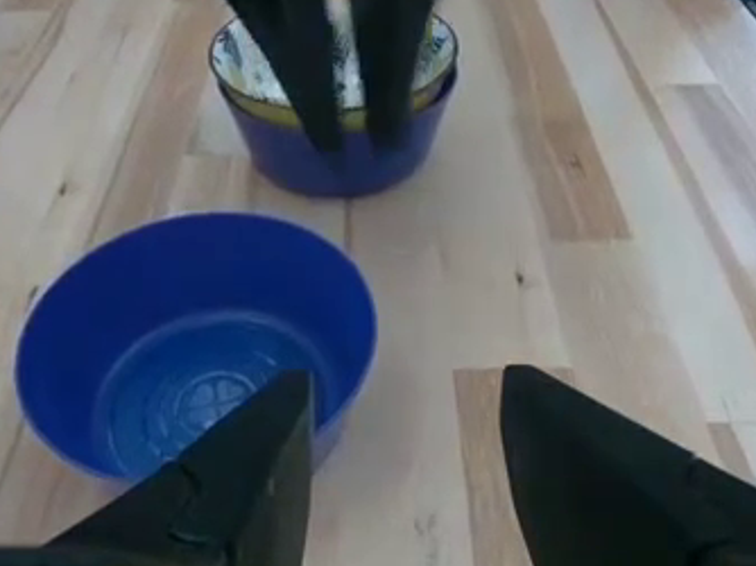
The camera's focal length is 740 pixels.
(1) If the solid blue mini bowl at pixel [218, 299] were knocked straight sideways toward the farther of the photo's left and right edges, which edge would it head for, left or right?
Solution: right
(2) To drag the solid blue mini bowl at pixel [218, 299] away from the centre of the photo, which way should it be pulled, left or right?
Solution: left
